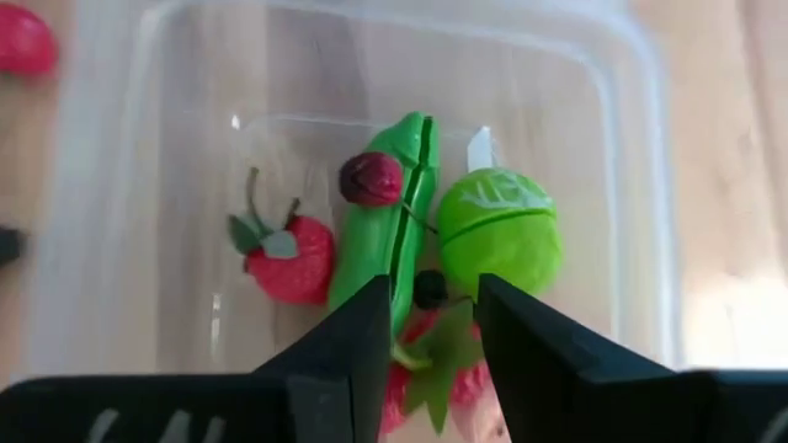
> Which way, left or right, should the strawberry located at (x=288, y=263) be dragged across the image to reach the red cherry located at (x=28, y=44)?
Left
> Regarding the picture, is the red cherry down or up from the strawberry located at (x=288, y=263)?
Up
> Would a 0.01 m advance of the gripper push its fingertips past the spot where they're even with the strawberry located at (x=288, y=263)? Answer yes or no.
No
